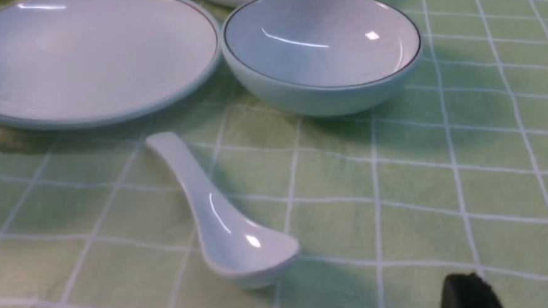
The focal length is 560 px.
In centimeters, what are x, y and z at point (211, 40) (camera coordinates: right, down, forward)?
(-4.4, -8.1, 41.2)

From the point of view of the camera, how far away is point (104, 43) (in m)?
0.432

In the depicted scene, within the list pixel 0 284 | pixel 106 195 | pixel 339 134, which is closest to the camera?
pixel 0 284

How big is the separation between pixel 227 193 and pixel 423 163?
12.0 cm

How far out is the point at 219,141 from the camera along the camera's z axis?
35.4cm

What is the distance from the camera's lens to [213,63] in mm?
389

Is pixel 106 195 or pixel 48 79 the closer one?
pixel 106 195

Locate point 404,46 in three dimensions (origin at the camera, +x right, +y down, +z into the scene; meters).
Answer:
(0.086, -0.071, 0.369)

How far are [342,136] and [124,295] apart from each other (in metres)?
0.164

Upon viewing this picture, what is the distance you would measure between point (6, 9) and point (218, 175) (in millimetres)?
234

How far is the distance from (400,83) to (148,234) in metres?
0.171

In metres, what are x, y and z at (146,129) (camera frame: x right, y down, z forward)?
(-0.080, -0.015, 0.364)

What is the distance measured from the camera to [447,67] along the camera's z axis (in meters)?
0.421

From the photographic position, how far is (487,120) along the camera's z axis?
1.220ft

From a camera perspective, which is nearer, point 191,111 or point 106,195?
point 106,195

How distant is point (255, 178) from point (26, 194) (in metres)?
0.125

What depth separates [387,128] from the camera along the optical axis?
36.4 cm

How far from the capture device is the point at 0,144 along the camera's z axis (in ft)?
1.160

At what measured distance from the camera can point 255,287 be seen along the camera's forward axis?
0.271m

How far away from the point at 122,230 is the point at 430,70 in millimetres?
250

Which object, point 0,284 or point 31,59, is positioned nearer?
point 0,284

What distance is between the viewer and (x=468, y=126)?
1.204ft

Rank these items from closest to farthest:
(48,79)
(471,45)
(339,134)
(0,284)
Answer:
1. (0,284)
2. (339,134)
3. (48,79)
4. (471,45)
